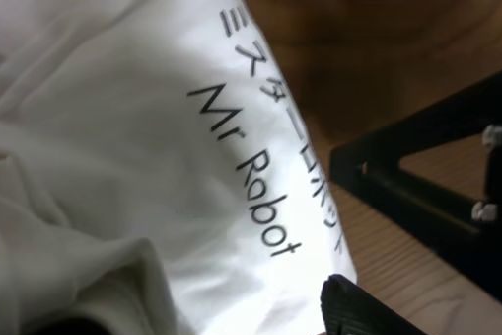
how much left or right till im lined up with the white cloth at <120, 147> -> 4.3 centimetres left
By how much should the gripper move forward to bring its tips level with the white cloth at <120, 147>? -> 5.1 centimetres
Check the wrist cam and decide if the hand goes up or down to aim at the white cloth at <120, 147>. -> Up
